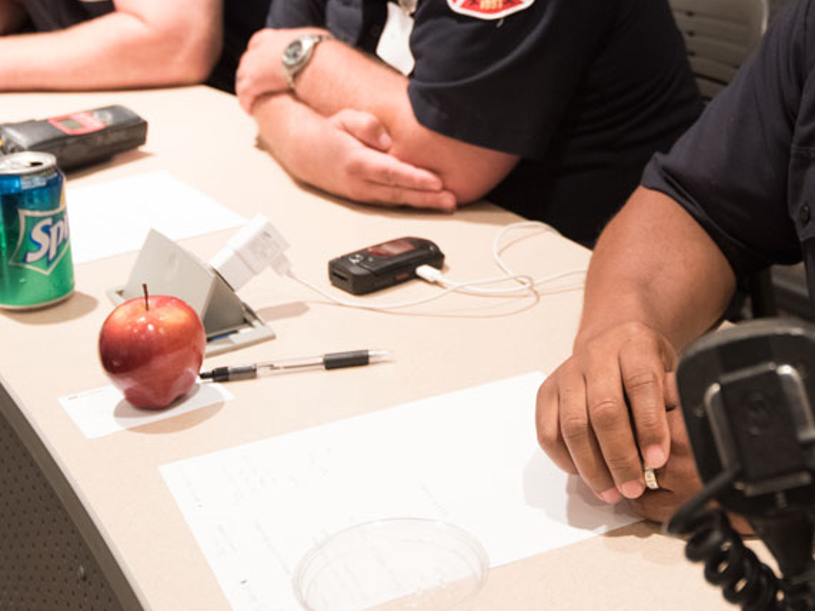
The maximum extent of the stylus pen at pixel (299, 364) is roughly 0.14 m.
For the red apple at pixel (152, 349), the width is 0.07 m.
